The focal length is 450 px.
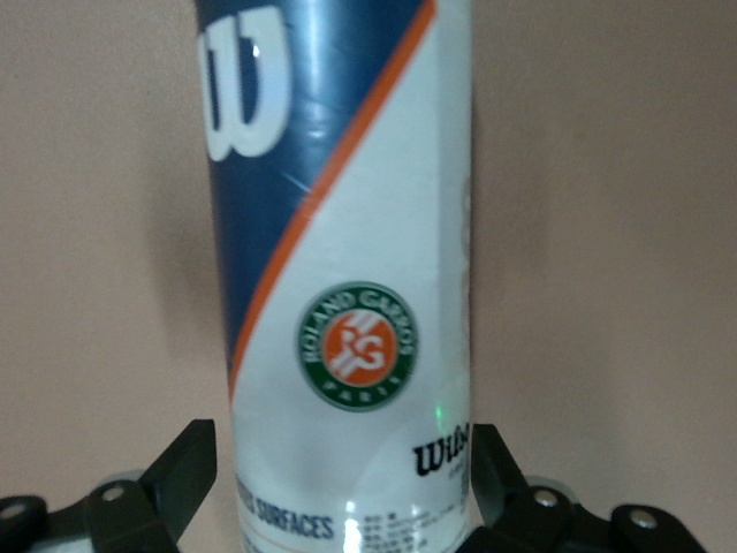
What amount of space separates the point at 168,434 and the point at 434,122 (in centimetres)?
16.3

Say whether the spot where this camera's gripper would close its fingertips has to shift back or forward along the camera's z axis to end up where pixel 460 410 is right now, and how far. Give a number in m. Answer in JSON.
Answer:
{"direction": "back", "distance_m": 0.047}

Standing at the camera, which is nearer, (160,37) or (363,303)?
(363,303)

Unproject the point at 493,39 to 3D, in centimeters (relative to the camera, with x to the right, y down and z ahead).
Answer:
(4.4, -8.8, 16.2)

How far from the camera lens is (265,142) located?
0.096 meters

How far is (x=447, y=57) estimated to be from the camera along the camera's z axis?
9.9 centimetres

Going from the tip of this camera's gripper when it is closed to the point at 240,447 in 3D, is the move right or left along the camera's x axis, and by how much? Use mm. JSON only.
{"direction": "left", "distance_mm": 25}

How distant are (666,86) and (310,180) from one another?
0.492 ft

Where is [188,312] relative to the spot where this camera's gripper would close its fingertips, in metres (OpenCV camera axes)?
(-0.062, -0.050, 0.011)

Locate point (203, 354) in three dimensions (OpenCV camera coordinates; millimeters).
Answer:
(-68, 29, 178)

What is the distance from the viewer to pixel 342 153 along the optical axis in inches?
3.74

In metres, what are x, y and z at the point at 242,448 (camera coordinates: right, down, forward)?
(-0.034, 0.044, 0.117)

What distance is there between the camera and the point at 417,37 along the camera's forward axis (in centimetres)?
9.5

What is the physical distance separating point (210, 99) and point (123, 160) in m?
0.084

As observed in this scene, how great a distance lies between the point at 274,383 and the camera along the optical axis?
105mm

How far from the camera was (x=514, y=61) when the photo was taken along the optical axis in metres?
0.163

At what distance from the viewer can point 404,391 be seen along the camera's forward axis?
4.17 inches

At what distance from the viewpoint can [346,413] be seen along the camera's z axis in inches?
4.12

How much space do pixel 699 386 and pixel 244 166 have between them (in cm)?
19.7

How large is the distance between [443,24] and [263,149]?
4.8 cm

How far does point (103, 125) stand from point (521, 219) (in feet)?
0.529

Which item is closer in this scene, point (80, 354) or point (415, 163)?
point (415, 163)

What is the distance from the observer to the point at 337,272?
3.90 inches

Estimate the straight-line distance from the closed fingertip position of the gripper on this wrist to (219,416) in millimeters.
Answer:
56
